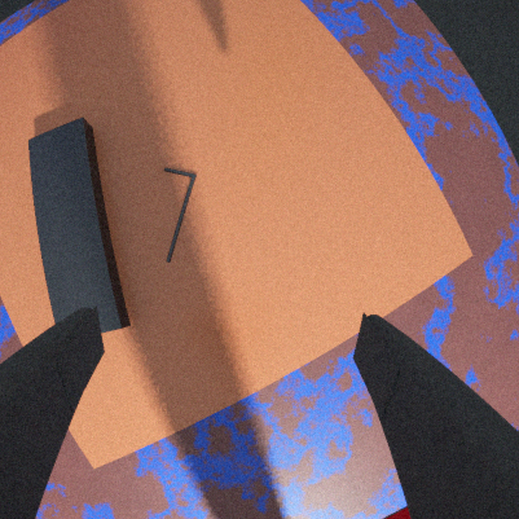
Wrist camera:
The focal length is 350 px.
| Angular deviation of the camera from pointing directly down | 6 deg |
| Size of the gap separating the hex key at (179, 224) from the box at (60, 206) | 38 mm |
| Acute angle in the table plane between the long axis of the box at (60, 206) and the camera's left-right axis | 76 deg |
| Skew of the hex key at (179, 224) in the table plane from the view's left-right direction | 75 deg |
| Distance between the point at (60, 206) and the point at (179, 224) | 91 mm |
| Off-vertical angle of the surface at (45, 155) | 90 deg |
